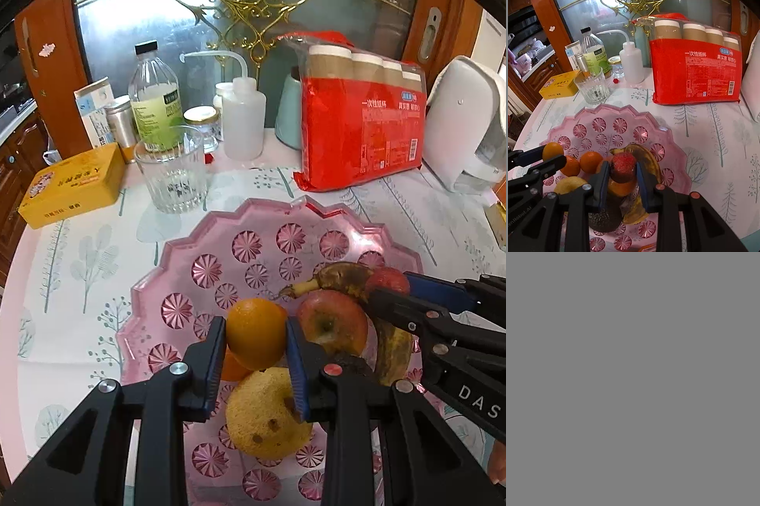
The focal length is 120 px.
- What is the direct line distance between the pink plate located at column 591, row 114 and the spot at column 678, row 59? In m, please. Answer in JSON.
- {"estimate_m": 0.209}
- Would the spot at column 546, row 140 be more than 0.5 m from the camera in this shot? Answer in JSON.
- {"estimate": false}
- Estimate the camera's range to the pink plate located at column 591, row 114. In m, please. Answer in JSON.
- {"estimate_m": 0.221}
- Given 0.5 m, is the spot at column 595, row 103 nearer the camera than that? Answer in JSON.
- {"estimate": true}
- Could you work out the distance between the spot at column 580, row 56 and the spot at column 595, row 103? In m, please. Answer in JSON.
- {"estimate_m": 0.193}
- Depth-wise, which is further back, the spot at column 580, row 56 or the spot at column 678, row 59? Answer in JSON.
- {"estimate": "spot at column 580, row 56"}
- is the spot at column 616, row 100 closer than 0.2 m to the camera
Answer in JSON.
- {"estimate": false}
